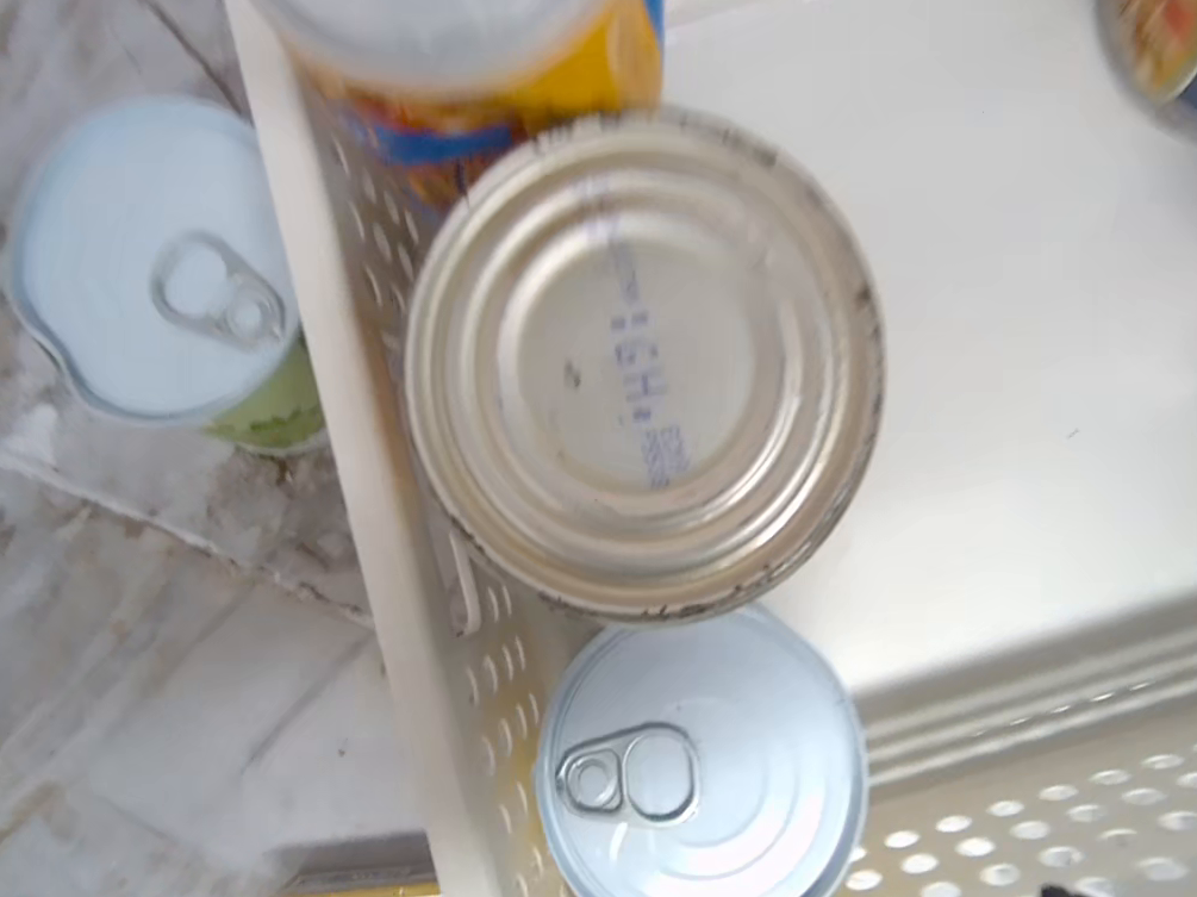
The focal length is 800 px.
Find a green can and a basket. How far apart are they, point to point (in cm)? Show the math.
Green can: at (148, 267), depth ~ 19.4 cm
Basket: at (1126, 811), depth ~ 20.1 cm
Offset across the image ~ 27.1 cm
Depth offset = 20.1 - 19.4 = 0.7 cm
Distance = sqrt(offset across the image**2 + depth offset**2) = sqrt(27.1**2 + 0.7**2) = 27.1 cm
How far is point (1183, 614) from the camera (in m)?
0.242
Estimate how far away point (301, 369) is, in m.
0.204
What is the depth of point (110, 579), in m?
0.251
